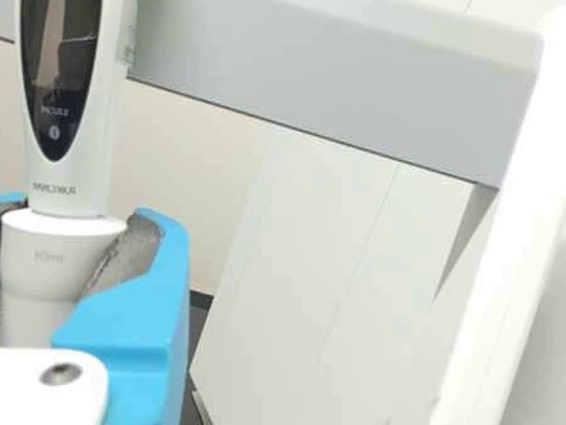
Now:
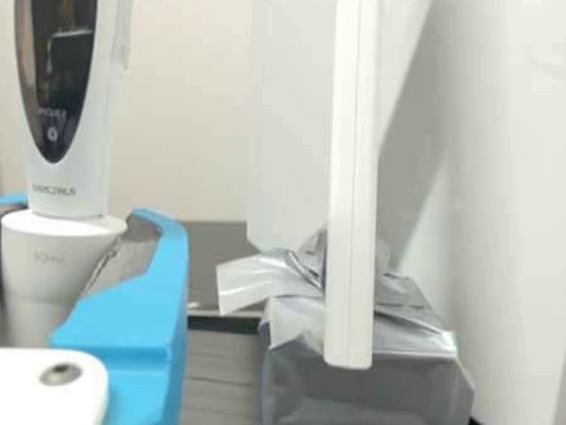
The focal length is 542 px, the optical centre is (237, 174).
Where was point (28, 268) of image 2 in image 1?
moved
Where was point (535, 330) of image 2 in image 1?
out of view
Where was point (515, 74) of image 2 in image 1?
out of view
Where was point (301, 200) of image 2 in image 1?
[273, 391]
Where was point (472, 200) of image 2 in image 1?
out of view
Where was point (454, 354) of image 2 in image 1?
out of view
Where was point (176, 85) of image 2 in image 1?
[153, 107]
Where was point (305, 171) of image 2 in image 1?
[287, 363]
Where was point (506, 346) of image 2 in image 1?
out of view
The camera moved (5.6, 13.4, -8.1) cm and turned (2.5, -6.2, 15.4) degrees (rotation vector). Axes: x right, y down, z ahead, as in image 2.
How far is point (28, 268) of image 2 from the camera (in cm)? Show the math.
Match in image 1: it moved, so can't triangulate
Depth: about 11.6 cm
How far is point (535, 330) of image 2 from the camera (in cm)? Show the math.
Match in image 1: out of view, so can't triangulate
Depth: about 26.6 cm
